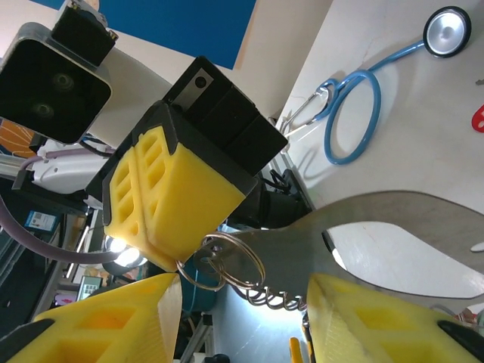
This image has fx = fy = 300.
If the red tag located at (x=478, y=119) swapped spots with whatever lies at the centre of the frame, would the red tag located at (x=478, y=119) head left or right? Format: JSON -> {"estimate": "left"}
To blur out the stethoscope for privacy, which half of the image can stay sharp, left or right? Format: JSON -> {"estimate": "left"}
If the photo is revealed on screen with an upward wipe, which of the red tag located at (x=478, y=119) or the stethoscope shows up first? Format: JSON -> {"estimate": "the red tag"}
